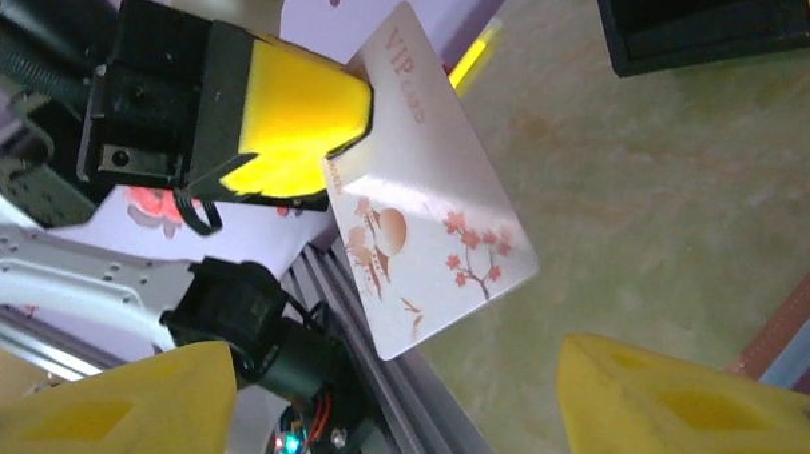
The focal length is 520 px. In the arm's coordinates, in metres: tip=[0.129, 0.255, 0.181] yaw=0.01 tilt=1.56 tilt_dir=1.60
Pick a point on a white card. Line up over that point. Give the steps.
White card: pixel (431, 207)
Where the gripper would land: below the image
Error right in the image: about 0.010 m
Error up in the image: about 0.045 m
Image right, in the arm's axes = (cos(yaw), sin(yaw)) = (cos(0.01), sin(0.01)) = (1.000, 0.010)
Image up, in the arm's axes = (-sin(yaw), cos(yaw)) = (-0.010, 1.000)
Move = error right * image right + error up * image up = 0.010 * (1.000, 0.010) + 0.045 * (-0.010, 1.000) = (0.010, 0.045) m
Target = tip + move = (0.129, 0.255) + (0.010, 0.045) = (0.139, 0.300) m
Length of the move = sqrt(0.010^2 + 0.045^2) = 0.046 m
Lined up before the move (within 0.02 m)? 0.046 >= 0.02, so no
